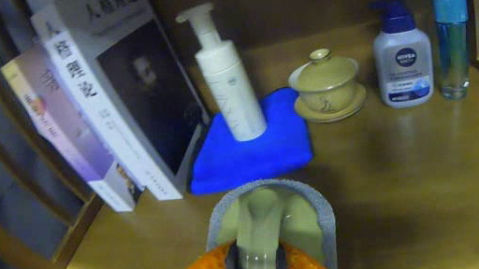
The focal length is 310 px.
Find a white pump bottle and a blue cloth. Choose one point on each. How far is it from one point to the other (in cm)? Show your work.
White pump bottle: pixel (216, 57), depth: about 30.5 cm
Blue cloth: pixel (233, 162), depth: about 31.7 cm
Offset in the image plane: about 12.6 cm
Depth offset = 31.7 - 30.5 = 1.2 cm
Straight-line distance = sqrt(offset in the image plane^2 + depth offset^2) = sqrt(12.6^2 + 1.2^2) = 12.7 cm
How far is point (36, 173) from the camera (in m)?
0.277
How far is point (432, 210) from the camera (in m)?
0.211
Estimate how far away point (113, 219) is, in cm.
32.5
